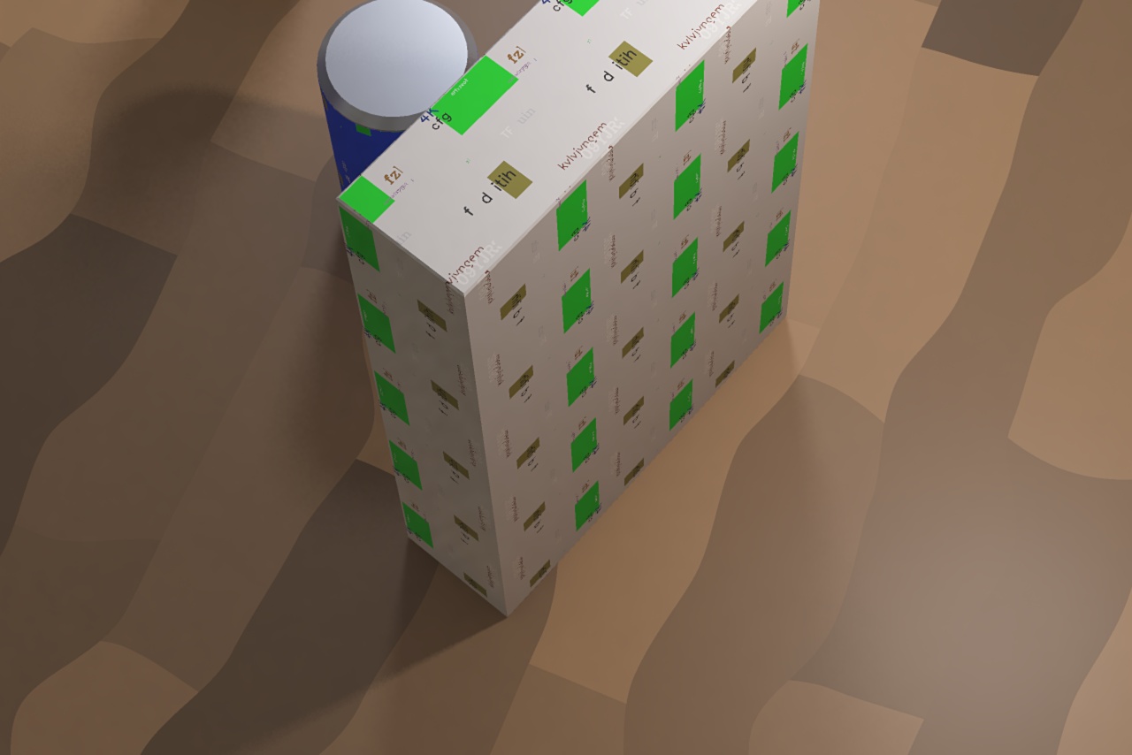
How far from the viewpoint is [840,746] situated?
41.07 inches

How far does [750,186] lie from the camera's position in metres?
0.979

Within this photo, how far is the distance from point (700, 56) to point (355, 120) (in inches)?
8.98

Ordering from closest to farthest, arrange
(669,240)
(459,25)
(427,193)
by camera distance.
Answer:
(427,193)
(669,240)
(459,25)

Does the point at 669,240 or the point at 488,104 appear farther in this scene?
the point at 669,240

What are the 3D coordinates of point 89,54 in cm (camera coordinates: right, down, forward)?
(-22.2, -15.0, 120.1)

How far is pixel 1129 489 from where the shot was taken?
1089 millimetres

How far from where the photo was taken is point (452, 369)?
879 mm

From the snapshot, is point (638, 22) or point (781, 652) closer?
point (638, 22)

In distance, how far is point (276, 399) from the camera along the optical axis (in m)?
1.119

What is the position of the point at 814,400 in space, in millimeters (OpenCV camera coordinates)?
(107, 10, 1112)

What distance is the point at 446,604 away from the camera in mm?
1075

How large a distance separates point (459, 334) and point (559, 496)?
0.192 meters

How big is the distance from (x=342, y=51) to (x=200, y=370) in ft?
0.540

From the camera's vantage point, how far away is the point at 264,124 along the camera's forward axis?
3.875 feet

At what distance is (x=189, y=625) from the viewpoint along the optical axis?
1.074m

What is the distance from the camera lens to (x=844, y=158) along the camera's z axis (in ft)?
3.820

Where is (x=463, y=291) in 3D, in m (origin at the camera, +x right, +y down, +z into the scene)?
(-0.032, -0.027, 0.816)

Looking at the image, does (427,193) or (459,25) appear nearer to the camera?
(427,193)

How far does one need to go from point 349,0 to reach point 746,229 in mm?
291

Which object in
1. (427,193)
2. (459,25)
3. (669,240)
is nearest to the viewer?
(427,193)

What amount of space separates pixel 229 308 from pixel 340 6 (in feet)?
0.541

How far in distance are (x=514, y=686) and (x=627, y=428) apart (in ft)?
0.383
